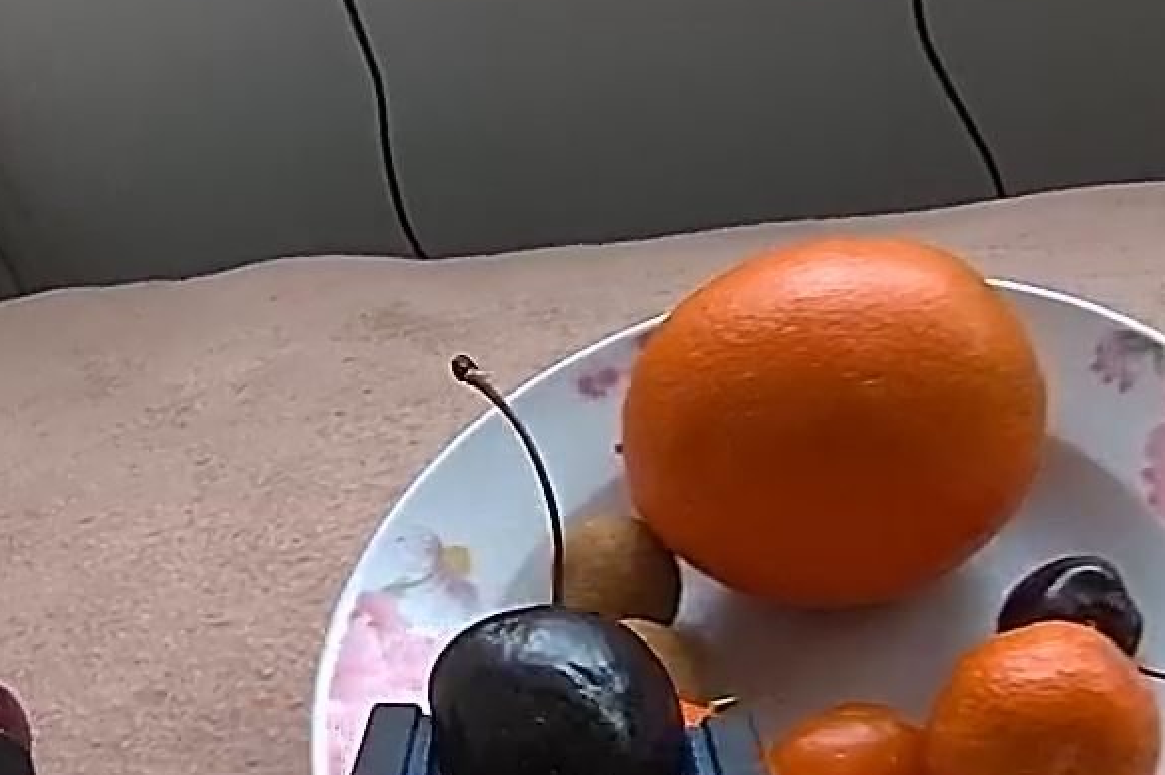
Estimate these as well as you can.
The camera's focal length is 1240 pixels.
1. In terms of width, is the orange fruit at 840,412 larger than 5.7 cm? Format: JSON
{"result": true}
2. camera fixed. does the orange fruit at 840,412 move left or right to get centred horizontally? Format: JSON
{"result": "left"}
